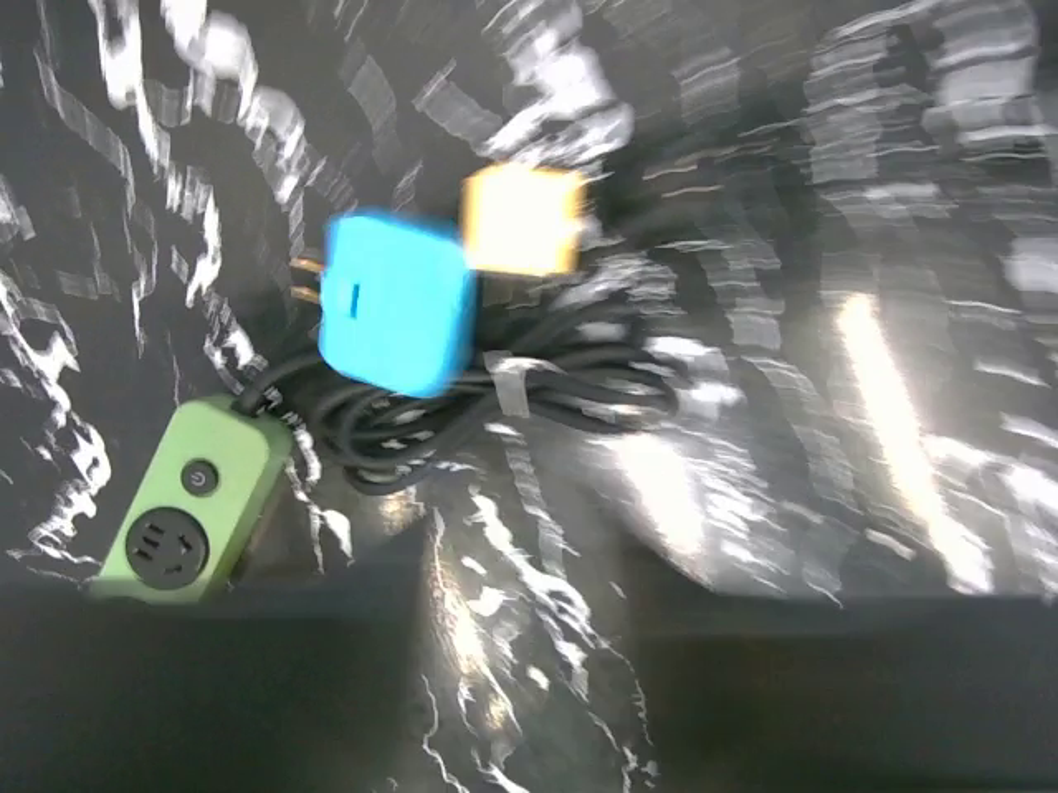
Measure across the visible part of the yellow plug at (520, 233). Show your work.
Actual size ≈ 4.7 cm
Edge pixels: (516, 274), (528, 165)
Apparent size = √((528 − 516)² + (274 − 165)²) = 110 px
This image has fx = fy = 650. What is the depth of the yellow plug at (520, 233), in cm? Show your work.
Distance from the camera = focal length × actual size / apparent size = 650 × 4.7 / 110 = 27.8 cm
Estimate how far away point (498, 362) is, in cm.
28.5
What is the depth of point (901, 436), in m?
0.317
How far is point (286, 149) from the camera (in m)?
0.301
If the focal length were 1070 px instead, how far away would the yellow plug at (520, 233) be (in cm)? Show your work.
Distance from the camera = focal length × actual size / apparent size = 1070 × 4.7 / 110 = 45.7 cm
